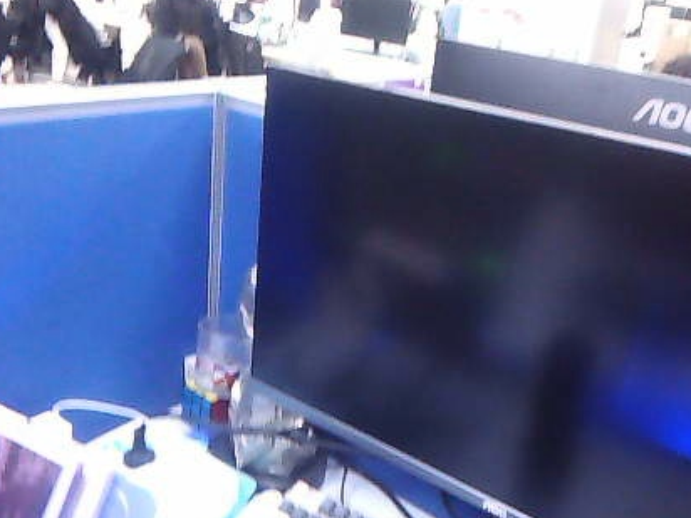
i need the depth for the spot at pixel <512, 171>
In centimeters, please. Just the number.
60.8

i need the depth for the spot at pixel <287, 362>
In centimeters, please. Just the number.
81.3

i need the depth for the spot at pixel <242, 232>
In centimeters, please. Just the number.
104.9

